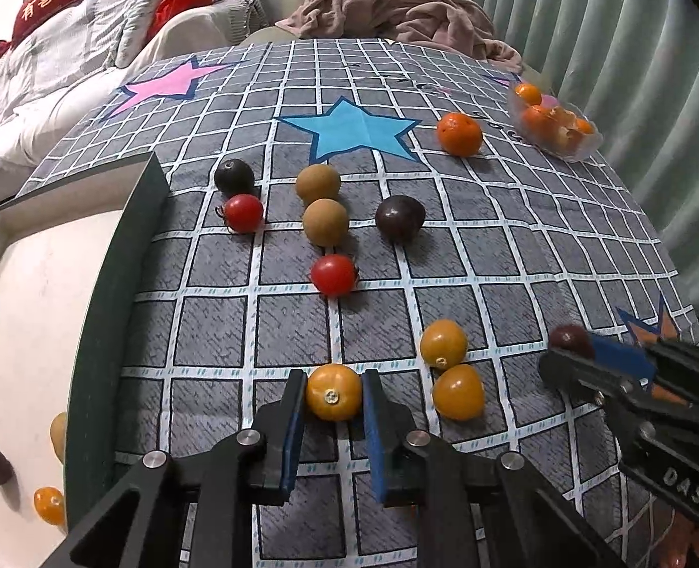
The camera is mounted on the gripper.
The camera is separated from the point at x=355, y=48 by 42.0 centimeters.
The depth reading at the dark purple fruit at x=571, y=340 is 11.8 centimeters.
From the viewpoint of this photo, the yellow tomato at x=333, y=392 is 10.7 centimeters away.
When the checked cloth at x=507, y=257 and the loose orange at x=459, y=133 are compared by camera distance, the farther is the loose orange.
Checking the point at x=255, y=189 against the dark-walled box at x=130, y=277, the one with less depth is the dark-walled box at x=130, y=277.
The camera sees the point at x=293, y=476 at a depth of 7.3 centimeters.
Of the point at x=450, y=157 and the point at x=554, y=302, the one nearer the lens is the point at x=554, y=302.
